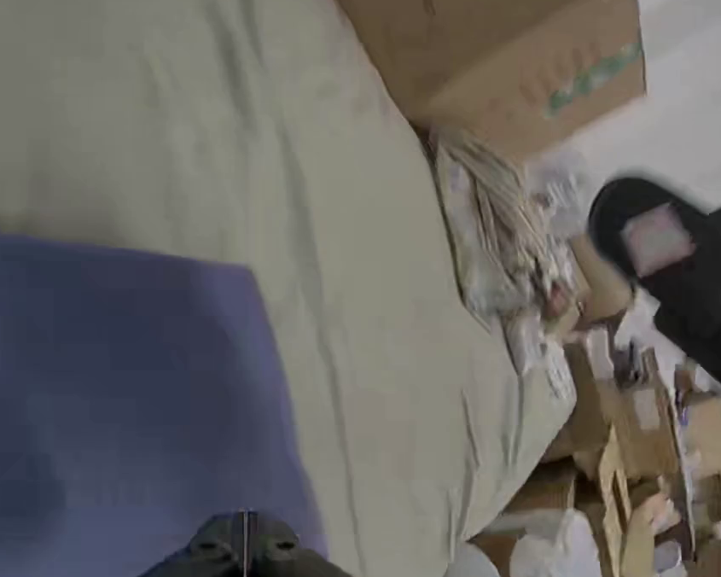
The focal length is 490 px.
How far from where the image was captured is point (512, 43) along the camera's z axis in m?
0.74

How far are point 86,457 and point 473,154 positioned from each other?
0.78 m

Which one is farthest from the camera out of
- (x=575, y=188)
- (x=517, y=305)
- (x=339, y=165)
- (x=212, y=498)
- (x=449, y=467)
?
(x=575, y=188)

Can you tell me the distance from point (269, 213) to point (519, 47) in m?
0.63

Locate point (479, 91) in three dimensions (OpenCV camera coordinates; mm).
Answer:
(228, -355, 840)

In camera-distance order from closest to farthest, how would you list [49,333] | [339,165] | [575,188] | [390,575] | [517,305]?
[49,333] → [390,575] → [339,165] → [517,305] → [575,188]

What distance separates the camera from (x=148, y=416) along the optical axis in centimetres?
19.9

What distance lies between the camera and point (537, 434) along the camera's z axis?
2.398 feet

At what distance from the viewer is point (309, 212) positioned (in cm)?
40.5

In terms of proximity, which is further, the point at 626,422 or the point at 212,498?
the point at 626,422

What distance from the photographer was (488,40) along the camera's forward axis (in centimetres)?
75.7

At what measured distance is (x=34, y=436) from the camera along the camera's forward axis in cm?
15.1

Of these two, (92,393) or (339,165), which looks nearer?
(92,393)

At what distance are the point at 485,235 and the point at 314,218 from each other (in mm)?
439

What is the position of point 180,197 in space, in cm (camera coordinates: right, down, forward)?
(-11.0, -5.8, 28.3)

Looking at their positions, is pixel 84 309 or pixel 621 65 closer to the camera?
pixel 84 309

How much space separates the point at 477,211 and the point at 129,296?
666mm

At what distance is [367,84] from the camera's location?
73.2 centimetres

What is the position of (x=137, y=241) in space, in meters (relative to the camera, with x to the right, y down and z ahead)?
(-0.119, -0.027, 0.241)

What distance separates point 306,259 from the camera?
1.210 feet

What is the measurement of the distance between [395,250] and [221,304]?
289 mm

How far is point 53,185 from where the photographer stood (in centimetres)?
20.9

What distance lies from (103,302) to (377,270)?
0.30 m
